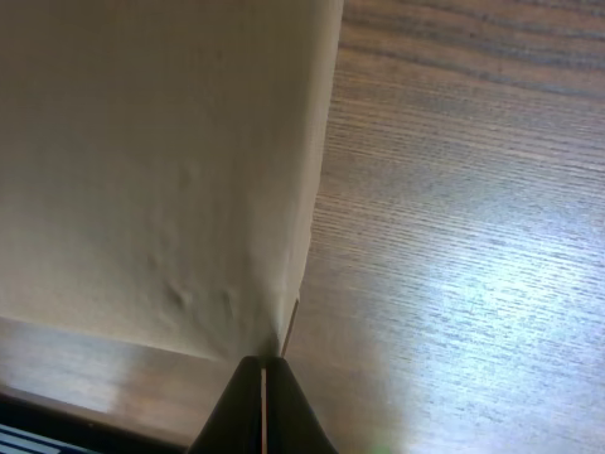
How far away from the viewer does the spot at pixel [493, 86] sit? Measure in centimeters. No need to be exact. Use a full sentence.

The distance between the camera and the spot at pixel [493, 86] comes out to 18 centimeters.

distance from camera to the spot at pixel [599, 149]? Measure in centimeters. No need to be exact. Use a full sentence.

The depth at the spot at pixel [599, 149] is 18 centimeters.

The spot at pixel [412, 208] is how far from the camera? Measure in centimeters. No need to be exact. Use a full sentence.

The spot at pixel [412, 208] sits 21 centimeters from the camera.

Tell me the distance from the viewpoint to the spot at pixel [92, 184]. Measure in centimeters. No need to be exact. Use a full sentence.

The camera sees the spot at pixel [92, 184] at a depth of 21 centimeters.

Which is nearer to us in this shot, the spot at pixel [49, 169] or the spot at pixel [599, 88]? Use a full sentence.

The nearer to the camera, of the spot at pixel [49, 169] and the spot at pixel [599, 88], is the spot at pixel [599, 88].

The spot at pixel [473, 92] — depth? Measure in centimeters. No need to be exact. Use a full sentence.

The estimated depth of the spot at pixel [473, 92] from the camera is 18 centimeters.

